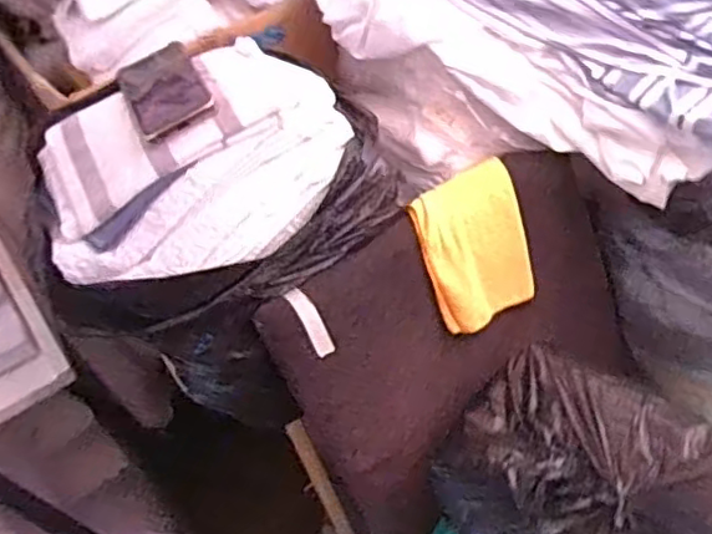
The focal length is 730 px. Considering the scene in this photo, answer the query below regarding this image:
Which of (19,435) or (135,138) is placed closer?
(135,138)

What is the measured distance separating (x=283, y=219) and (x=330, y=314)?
11.9cm

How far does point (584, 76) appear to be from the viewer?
0.811m

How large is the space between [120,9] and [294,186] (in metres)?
0.328

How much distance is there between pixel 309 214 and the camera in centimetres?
75.9

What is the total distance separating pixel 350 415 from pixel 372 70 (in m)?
0.404

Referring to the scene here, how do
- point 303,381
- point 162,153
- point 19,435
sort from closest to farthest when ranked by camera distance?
point 162,153 → point 303,381 → point 19,435

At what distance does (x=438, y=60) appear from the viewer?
82.6 cm

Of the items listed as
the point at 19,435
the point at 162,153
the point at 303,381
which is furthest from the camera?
the point at 19,435

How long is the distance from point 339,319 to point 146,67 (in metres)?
0.348

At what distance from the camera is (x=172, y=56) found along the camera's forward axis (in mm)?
844

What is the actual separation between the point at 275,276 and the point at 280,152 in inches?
4.90

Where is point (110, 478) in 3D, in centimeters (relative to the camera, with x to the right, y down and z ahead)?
(-39.4, 34.7, 130.2)

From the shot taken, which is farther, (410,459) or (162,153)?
(410,459)

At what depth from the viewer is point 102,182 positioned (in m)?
0.752

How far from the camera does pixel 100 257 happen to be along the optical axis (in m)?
0.742

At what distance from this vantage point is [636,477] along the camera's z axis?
717 millimetres

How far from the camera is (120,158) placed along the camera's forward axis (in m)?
0.751

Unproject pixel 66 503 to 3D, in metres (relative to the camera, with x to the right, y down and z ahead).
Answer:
(-0.445, 0.371, 1.257)

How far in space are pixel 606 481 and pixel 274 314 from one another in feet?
1.245

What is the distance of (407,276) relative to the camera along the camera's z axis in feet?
2.711

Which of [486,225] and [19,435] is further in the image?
[19,435]

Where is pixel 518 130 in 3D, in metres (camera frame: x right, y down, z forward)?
(0.190, -0.160, 0.831)
